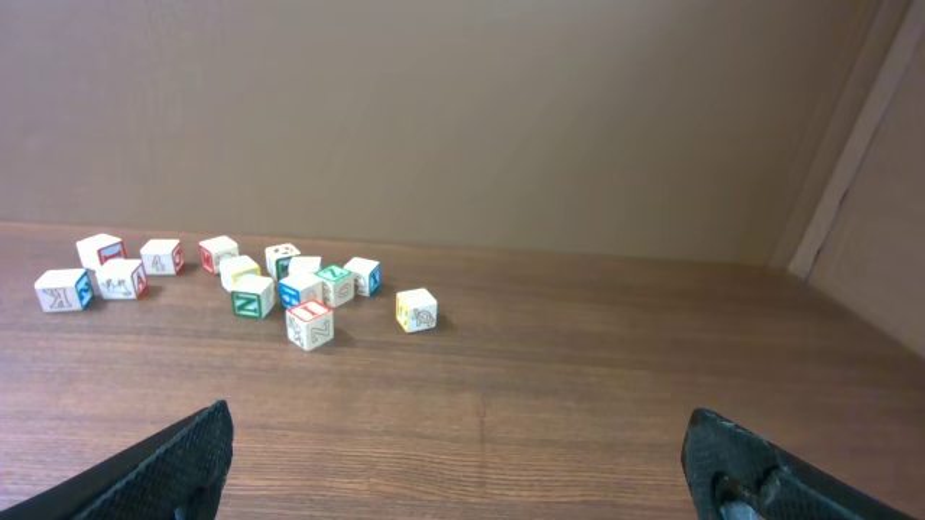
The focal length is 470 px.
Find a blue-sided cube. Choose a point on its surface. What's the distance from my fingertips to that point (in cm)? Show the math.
Where the fingertips would meet: at (457, 430), depth ≈ 9.5 cm
Blue-sided cube: at (298, 295), depth ≈ 44.3 cm
Ahead = object depth − fingertip depth = 44.3 − 9.5 = 34.8 cm
Right of the fingertips ≈ -15.1 cm
Down from the fingertips ≈ 0.0 cm
Straight-line distance = √(ahead² + right² + down²) = √(34.8² + (-15.1)² + 0.0²) = 37.9 cm
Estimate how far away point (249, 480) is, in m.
0.286
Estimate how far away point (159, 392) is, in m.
0.345
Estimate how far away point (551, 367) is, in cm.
41.6
